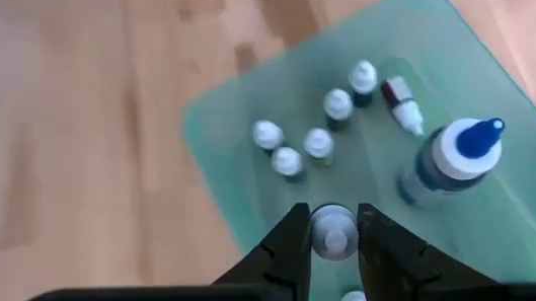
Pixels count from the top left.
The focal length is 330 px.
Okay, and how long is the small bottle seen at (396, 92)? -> roughly 4.8 cm
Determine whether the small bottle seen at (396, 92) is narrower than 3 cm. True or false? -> true
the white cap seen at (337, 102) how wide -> roughly 1.8 cm
